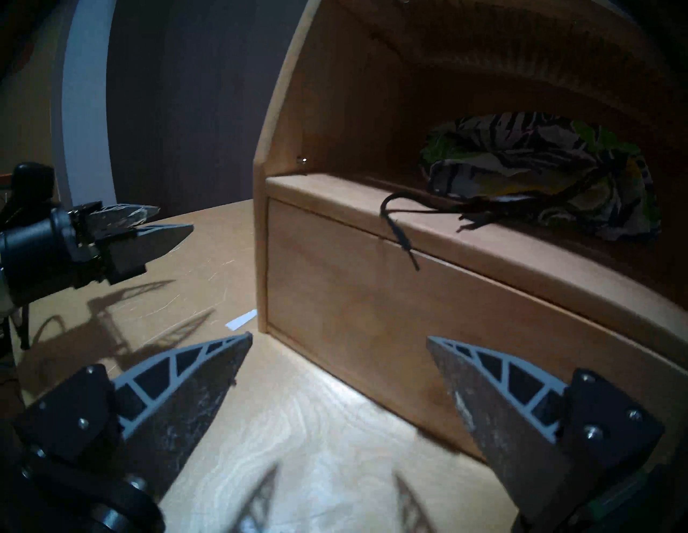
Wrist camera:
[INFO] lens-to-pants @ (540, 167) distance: 21.6 cm.
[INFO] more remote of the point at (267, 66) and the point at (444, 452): The point at (267, 66).
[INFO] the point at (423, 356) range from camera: 18.7 cm.
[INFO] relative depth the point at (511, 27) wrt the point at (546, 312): 3.1 cm.
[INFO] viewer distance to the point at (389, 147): 36.5 cm.
